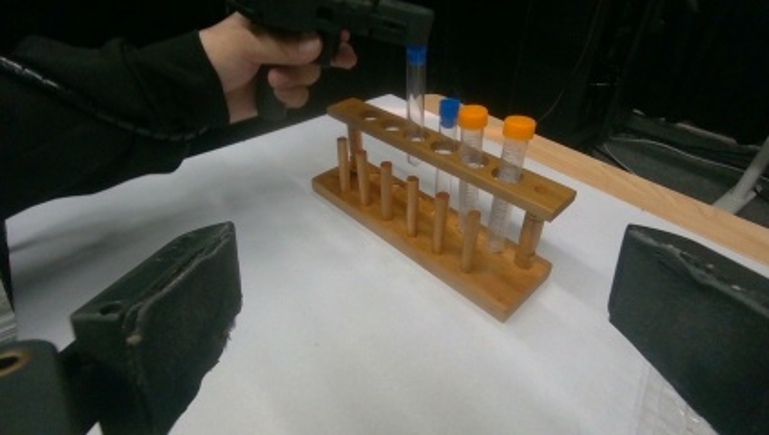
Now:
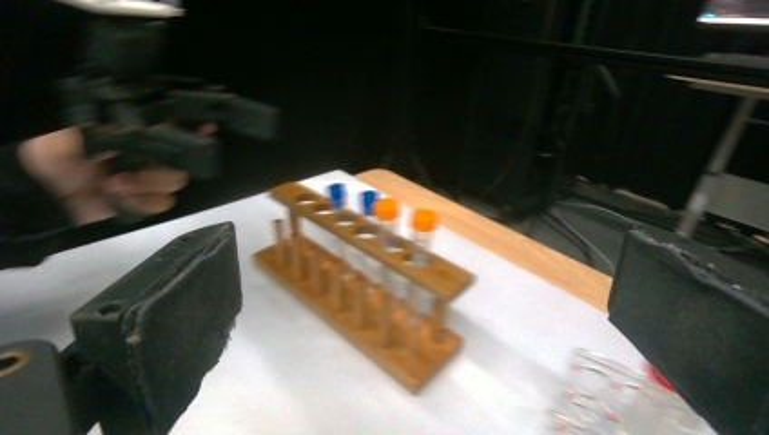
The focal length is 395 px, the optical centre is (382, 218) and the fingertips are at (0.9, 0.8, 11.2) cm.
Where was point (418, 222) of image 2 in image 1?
[511, 129]
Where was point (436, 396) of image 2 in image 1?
[527, 322]
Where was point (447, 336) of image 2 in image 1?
[535, 260]
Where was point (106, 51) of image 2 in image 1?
out of view
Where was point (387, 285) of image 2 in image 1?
[464, 208]
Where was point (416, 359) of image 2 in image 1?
[503, 284]
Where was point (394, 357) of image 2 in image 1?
[478, 282]
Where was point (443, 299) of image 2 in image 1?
[539, 218]
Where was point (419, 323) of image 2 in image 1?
[501, 248]
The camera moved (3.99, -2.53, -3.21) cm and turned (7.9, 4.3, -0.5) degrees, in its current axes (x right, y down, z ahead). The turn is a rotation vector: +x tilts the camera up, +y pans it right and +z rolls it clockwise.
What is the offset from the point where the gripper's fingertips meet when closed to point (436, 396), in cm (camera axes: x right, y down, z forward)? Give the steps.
In image 1: (527, 322)
Lens distortion: small
Corrected for the turn = (527, 322) rotated by (-7.9, -4.3, 0.5) degrees = (499, 381)
Disparity in x = 499 − 436 = 63 px
Pixels from centre = 499 − 382 = 117 px
Depth = (focal length × move right − pixels from centre × move ahead) / disparity = (395 × 3.99 − 117 × (-3.21)) / 63 = (1576.05 − (-375.57)) / 63 = 1951.62 / 63 = 31.0 cm
Right of the camera = (x − centre x) × depth / focal length = (436 − 382) × 31.0 / 395 = 4.2 cm
Down from the camera = (y − centre y) × depth / focal length = (396 − 218) × 31.0 / 395 = 14.0 cm
From the fingertips = (right, down, depth) − fingertips = (4.2, 14.0, 31.0) − (0.9, 0.8, 11.2) = (3.3, 13.2, 19.8) cm
Between the fingers? no
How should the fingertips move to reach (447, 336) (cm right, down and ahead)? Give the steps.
In image 1: (535, 260)
Lens distortion: small
Corrected for the turn = (535, 260) rotated by (-7.9, -4.3, 0.5) degrees = (504, 316)
Disparity in x = 504 − 447 = 57 px
Pixels from centre = 504 − 382 = 122 px
Depth = (focal length × move right − pixels from centre × move ahead) / disparity = (395 × 3.99 − 122 × (-3.21)) / 57 = (1576.05 − (-391.62)) / 57 = 1967.67 / 57 = 34.5 cm
Right of the camera = (x − centre x) × depth / focal length = (447 − 382) × 34.5 / 395 = 5.7 cm
Down from the camera = (y − centre y) × depth / focal length = (336 − 218) × 34.5 / 395 = 10.3 cm
From the fingertips = (right, down, depth) − fingertips = (5.7, 10.3, 34.5) − (0.9, 0.8, 11.2) = (4.8, 9.5, 23.3) cm
Between the fingers? no
